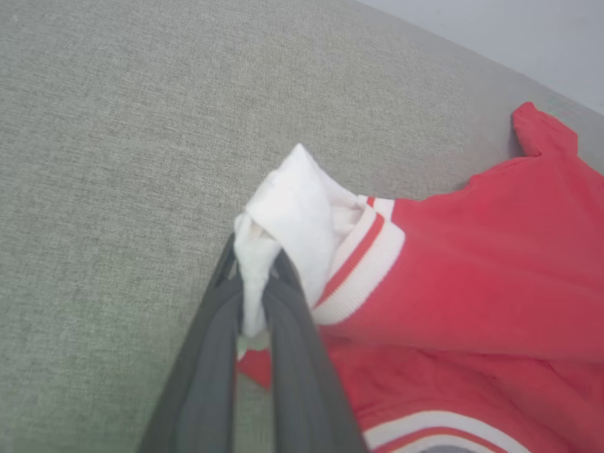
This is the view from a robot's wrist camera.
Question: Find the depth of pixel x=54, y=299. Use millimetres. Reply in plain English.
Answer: The depth is 112 mm.

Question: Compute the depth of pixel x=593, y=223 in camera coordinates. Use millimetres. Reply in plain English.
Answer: Its depth is about 276 mm.

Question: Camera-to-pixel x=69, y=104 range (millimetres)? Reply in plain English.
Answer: Looks like 144 mm.

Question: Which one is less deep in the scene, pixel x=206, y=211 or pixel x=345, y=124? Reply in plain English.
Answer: Pixel x=206, y=211, I think.

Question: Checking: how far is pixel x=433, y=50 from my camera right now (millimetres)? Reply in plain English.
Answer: Close to 336 mm.

